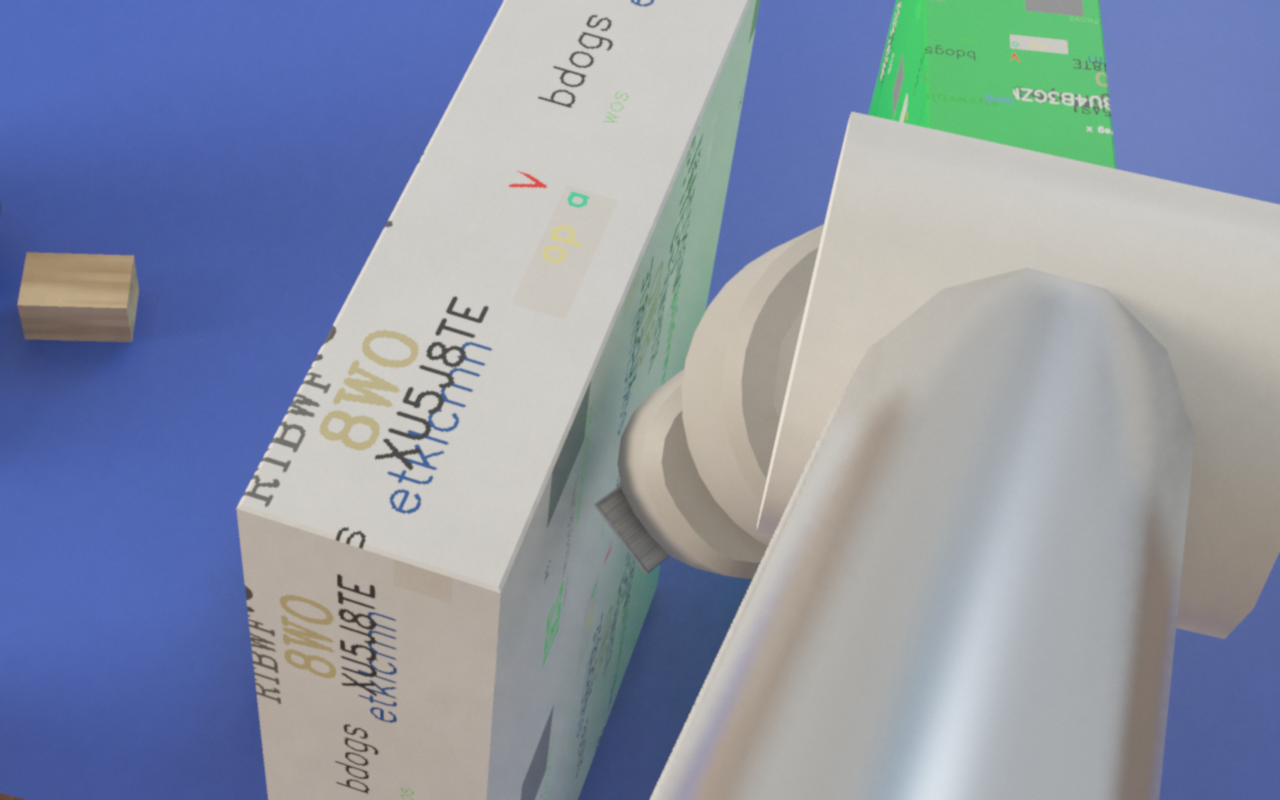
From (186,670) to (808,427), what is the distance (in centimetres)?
50.4

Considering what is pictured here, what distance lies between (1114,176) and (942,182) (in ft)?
0.095

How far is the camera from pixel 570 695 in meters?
0.627

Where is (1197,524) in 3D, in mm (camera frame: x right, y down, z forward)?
(78, 17, 306)

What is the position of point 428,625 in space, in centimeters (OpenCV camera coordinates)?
(-4.5, 4.8, 46.0)

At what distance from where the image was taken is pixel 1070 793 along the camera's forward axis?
20.1cm

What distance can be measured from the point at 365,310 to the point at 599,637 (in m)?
0.205

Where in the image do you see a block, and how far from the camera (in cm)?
(78, 297), 83.6 cm

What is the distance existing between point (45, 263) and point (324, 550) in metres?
0.436

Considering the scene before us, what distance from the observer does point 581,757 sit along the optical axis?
717 mm

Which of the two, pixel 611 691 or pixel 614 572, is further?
pixel 611 691

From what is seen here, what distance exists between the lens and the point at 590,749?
0.740 meters

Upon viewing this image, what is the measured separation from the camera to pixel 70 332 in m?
0.846

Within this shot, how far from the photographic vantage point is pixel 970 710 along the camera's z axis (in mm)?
203

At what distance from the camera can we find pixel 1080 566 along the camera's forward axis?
0.773 feet

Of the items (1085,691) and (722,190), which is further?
(722,190)

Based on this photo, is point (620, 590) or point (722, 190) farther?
point (620, 590)

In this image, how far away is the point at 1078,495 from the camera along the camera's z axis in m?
0.249
